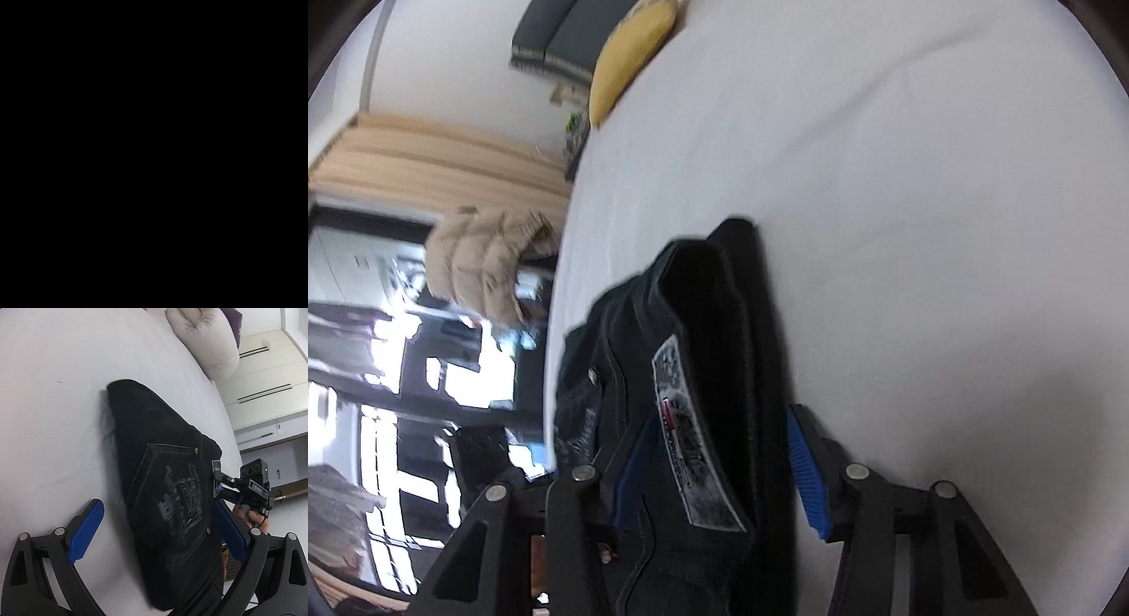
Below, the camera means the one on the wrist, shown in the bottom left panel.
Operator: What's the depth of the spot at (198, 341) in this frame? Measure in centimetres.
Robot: 64.6 centimetres
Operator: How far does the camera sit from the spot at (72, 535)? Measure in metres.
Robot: 0.065 metres
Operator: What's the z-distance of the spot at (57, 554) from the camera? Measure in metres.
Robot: 0.048 metres
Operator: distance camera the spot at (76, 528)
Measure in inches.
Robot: 2.9 inches
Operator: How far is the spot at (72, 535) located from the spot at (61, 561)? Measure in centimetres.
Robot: 2.1 centimetres
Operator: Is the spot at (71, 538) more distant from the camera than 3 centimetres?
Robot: yep
